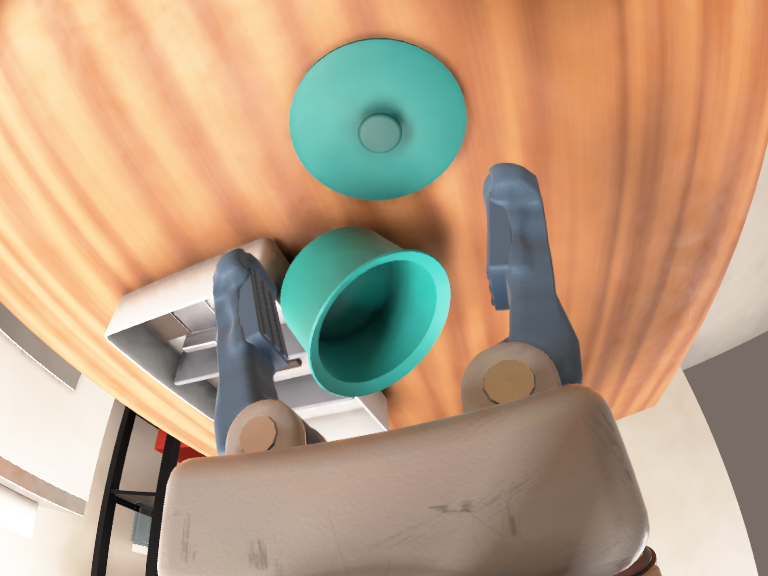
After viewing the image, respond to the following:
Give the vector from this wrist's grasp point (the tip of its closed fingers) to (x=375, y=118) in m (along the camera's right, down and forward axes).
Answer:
(0.000, -0.078, 0.085)

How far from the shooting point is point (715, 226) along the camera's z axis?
0.301m

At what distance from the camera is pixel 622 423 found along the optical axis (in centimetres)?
174.2

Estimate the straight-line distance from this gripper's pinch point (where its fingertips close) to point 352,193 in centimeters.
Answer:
14.2

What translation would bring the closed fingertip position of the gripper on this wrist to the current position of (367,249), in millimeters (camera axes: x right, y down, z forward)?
(-6, -6, 116)

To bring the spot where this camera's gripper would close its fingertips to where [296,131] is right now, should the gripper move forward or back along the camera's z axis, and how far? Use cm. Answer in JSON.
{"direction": "forward", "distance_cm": 9.8}

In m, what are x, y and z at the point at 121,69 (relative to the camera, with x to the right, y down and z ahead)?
(-0.165, -0.137, 0.178)

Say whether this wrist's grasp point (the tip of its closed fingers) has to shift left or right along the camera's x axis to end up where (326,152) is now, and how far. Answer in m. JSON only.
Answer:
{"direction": "left", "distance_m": 0.032}

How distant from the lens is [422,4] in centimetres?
17.5

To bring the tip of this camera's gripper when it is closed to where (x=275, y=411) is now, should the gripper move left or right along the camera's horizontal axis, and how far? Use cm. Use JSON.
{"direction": "left", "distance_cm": 1.8}

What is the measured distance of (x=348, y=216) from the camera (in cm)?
27.8

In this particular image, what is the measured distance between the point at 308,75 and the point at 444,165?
10.4 centimetres

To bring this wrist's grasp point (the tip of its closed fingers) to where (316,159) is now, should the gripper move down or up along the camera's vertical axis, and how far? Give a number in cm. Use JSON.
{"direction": "up", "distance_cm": 6.3}

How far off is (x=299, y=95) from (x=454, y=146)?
10.1cm

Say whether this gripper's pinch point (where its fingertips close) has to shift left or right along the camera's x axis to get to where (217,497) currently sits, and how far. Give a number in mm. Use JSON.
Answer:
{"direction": "left", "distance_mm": 21}

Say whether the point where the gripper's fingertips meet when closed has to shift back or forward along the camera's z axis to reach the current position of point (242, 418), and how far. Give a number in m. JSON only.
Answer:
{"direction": "back", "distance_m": 0.045}

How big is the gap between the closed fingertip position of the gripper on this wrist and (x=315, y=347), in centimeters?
12.2

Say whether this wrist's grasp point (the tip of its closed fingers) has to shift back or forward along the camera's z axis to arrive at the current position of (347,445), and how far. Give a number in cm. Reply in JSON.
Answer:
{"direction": "back", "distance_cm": 7.1}

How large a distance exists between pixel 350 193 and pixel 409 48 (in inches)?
4.09

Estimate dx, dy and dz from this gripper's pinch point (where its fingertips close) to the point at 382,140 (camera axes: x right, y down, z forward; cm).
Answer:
(0.4, -6.8, 9.5)
